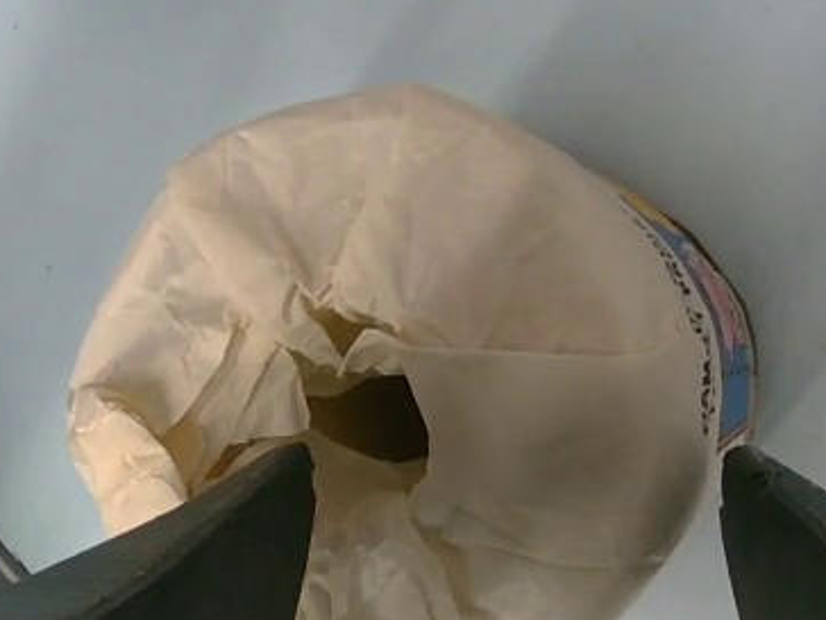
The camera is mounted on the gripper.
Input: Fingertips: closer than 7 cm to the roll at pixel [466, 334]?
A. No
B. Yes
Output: B.
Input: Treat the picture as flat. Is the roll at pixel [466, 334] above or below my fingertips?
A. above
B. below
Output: A.
